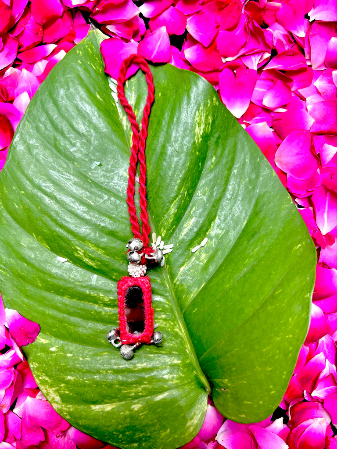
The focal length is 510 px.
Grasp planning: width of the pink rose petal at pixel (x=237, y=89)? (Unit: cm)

About 2.4cm, judging by the image.

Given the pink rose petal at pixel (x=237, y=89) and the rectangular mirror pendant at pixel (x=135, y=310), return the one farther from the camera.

The pink rose petal sits farther back.

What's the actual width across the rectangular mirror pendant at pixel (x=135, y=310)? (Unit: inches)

It measures about 0.8in.

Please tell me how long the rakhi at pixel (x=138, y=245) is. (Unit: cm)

I'd say 18.8cm.

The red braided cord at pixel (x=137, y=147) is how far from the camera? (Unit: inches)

It's roughly 12.7in from the lens.

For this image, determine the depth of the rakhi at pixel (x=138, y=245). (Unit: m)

Roughly 0.309m.

